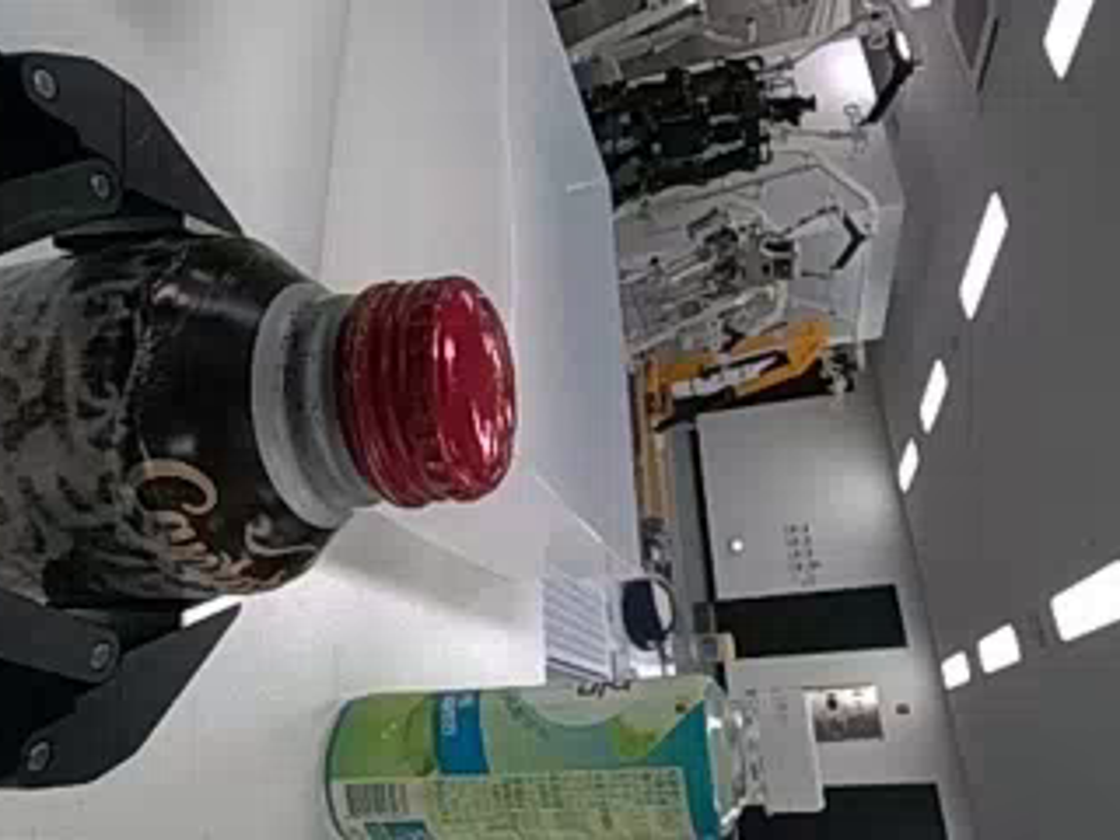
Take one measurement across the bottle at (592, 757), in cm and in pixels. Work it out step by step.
Actual size ≈ 15.9 cm
Opposite edges: (327, 757), (757, 757)
Apparent size = 757 - 327 = 430 px
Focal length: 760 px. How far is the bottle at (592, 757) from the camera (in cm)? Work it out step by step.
Depth = focal length * actual size / apparent size = 760 * 15.9 / 430 = 28.1 cm
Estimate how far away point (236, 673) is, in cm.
24.9
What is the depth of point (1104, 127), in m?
3.48
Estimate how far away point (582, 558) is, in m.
0.45
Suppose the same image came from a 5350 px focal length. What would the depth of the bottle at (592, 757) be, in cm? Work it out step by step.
Depth = focal length * actual size / apparent size = 5350 * 15.9 / 430 = 197.8 cm
